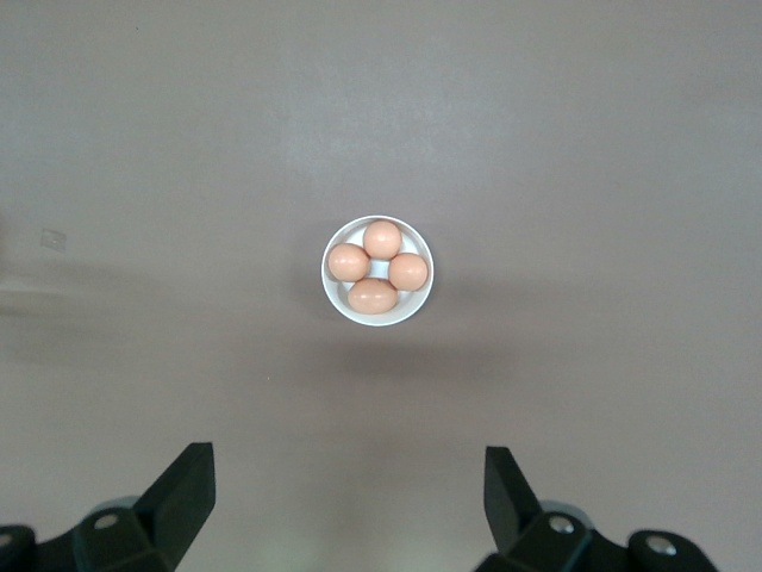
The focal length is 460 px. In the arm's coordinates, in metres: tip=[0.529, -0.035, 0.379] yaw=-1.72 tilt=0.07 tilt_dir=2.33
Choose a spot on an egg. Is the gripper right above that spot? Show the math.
Egg: pixel (372, 297)
Where the gripper would land: (384, 289)
Gap right in the picture ≈ -0.013 m
Gap up in the picture ≈ -0.007 m
Picture right, in the arm's axes = (cos(yaw), sin(yaw)) = (cos(-1.72), sin(-1.72)) = (-0.149, -0.989)
Picture up, in the arm's axes = (-sin(yaw), cos(yaw)) = (0.989, -0.149)
Move = gap right * picture right + gap up * picture up = -0.013 * (-0.149, -0.989) + (-0.007) * (0.989, -0.149) = (-0.005, 0.014) m
Goal = tip + move = (0.529, -0.035) + (-0.005, 0.014) = (0.524, -0.021) m
Length of the move = sqrt((-0.005)^2 + 0.014^2) = 0.015 m
Lined up (within 0.02 m)? 0.015 < 0.02, so yes
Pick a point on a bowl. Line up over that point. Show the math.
Bowl: pixel (350, 232)
Where the gripper would land: (384, 289)
Gap right in the picture ≈ -0.037 m
Gap up in the picture ≈ 0.060 m
Picture right, in the arm's axes = (cos(yaw), sin(yaw)) = (cos(-1.72), sin(-1.72)) = (-0.149, -0.989)
Picture up, in the arm's axes = (-sin(yaw), cos(yaw)) = (0.989, -0.149)
Move = gap right * picture right + gap up * picture up = -0.037 * (-0.149, -0.989) + 0.060 * (0.989, -0.149) = (0.065, 0.028) m
Goal = tip + move = (0.529, -0.035) + (0.065, 0.028) = (0.594, -0.007) m
Length of the move = sqrt(0.065^2 + 0.028^2) = 0.071 m
Lined up before moving (within 0.02 m)? 0.071 >= 0.02, so no
